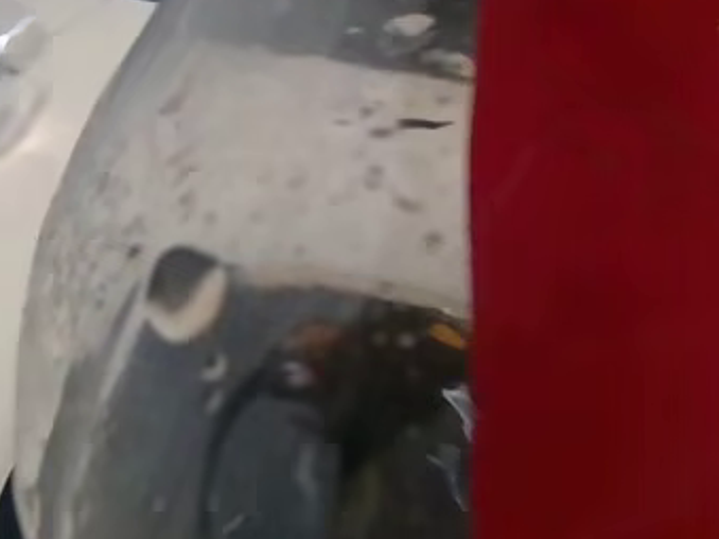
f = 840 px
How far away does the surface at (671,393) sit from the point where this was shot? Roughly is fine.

0.10 m.

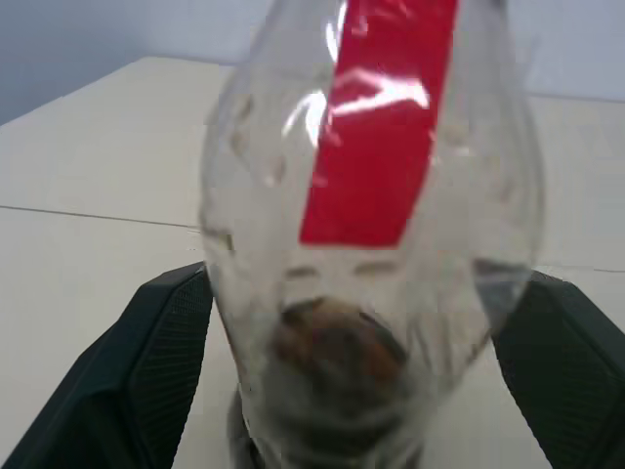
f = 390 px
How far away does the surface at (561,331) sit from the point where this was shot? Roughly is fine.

0.07 m.

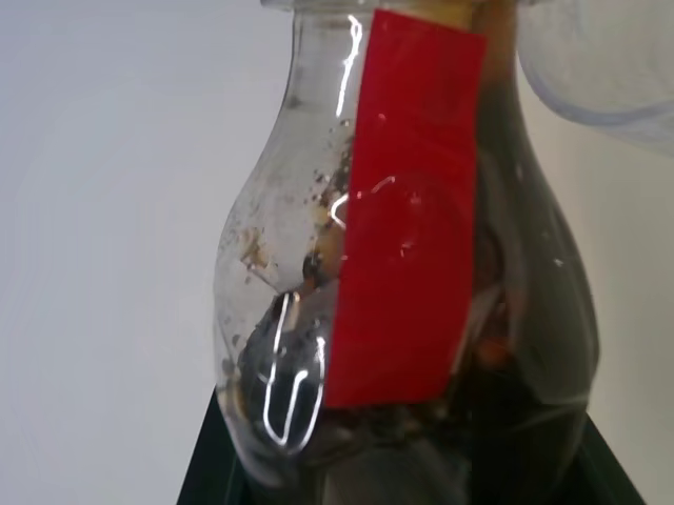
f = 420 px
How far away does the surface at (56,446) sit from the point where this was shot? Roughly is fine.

0.34 m.

